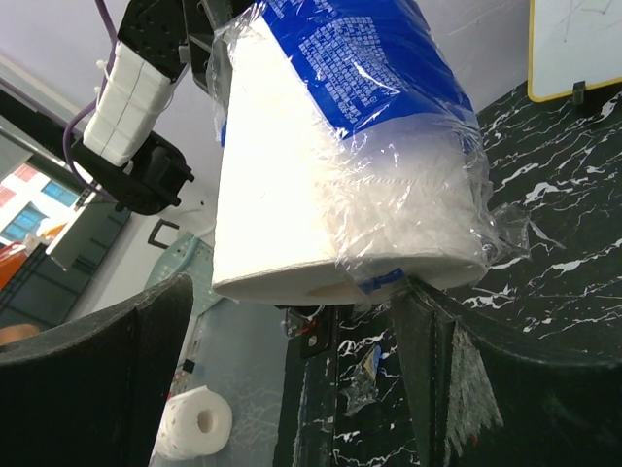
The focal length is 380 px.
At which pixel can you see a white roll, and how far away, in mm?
[190,424], 667 mm

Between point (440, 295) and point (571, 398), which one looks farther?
point (440, 295)

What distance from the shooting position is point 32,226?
8.579 feet

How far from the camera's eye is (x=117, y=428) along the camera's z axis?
88mm

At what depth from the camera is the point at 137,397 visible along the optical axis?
9.8cm

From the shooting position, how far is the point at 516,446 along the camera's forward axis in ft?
0.223

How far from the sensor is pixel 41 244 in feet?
6.994

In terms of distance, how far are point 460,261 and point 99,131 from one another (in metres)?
0.450

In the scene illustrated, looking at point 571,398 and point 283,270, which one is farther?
point 283,270

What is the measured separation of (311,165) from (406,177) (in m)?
0.029

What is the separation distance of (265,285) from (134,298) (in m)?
0.042

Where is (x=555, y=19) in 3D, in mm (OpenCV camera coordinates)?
(348, -310, 540)

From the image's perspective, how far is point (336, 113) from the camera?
11.9cm

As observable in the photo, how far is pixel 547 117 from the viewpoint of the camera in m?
0.566

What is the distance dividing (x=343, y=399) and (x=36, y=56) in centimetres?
84.3

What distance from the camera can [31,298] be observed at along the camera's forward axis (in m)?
1.973

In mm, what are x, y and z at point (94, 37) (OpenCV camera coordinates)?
(-400, -367, 696)

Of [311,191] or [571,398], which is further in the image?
[311,191]
